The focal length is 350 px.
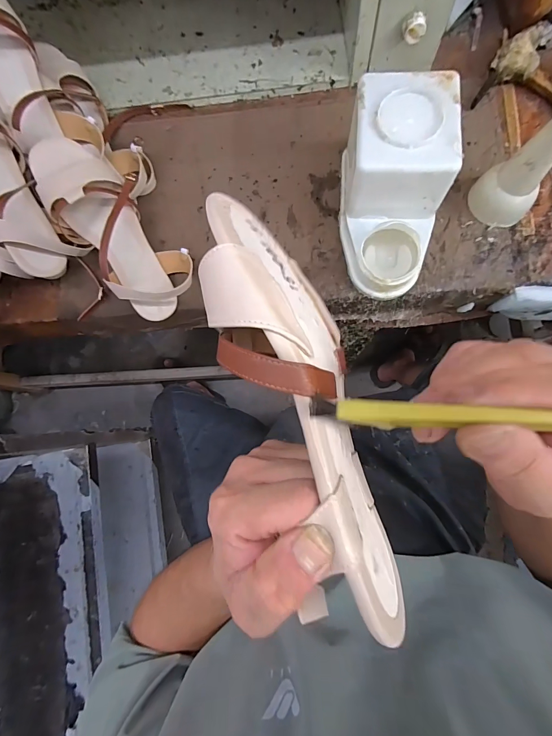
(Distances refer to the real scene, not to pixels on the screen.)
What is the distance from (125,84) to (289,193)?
0.296 m

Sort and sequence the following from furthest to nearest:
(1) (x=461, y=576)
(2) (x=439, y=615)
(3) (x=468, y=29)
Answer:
(3) (x=468, y=29) > (1) (x=461, y=576) > (2) (x=439, y=615)

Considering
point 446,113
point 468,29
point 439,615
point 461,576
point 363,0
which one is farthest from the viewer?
point 468,29

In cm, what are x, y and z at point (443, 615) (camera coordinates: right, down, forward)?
(12.8, 18.9, 26.4)

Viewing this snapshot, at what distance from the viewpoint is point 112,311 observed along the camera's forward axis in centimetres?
45.7

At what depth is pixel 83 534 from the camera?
2.120 feet

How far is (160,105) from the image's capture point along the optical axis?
1.608 ft

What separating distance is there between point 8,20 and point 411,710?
721mm

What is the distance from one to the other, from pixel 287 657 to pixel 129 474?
0.834 meters

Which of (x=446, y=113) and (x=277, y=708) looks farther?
(x=446, y=113)

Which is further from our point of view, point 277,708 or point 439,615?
point 439,615

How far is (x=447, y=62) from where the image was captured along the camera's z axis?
18.82 inches

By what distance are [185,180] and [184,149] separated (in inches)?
1.97

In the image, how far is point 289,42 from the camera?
490mm

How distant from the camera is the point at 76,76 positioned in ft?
1.510

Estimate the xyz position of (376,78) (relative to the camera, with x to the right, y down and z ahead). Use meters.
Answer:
(0.102, -0.294, 0.351)

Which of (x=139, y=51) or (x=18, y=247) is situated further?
(x=139, y=51)

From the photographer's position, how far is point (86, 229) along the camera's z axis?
1.424 feet

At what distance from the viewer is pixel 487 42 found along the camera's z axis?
0.468m

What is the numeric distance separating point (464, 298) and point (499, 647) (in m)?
0.367

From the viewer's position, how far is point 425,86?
341 millimetres

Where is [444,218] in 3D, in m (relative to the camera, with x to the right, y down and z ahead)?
(0.212, -0.189, 0.436)

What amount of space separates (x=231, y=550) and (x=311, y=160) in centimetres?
47.9
